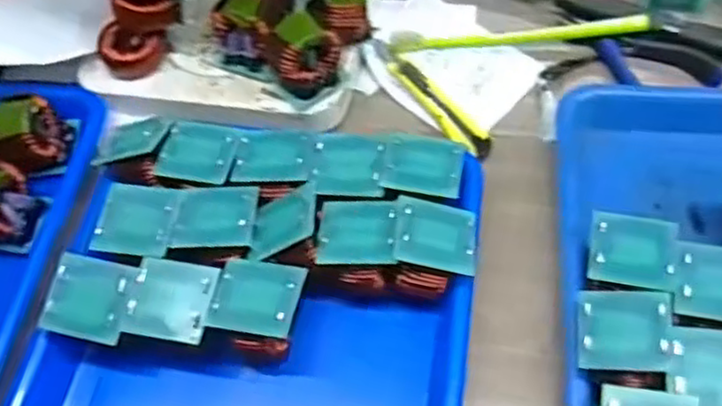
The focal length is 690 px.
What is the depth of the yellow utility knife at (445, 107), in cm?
49.2
